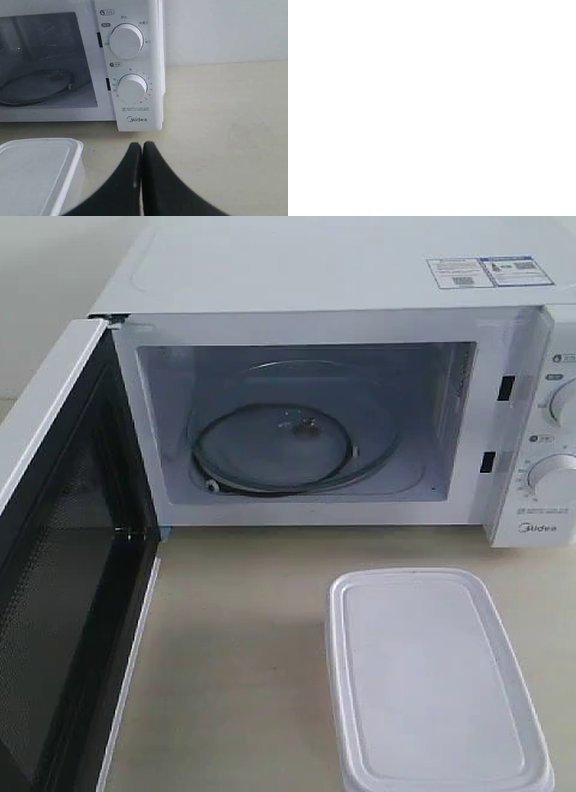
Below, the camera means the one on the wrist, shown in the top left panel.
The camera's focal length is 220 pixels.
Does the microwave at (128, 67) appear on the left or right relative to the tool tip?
left

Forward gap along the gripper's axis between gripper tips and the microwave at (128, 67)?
8.9 inches

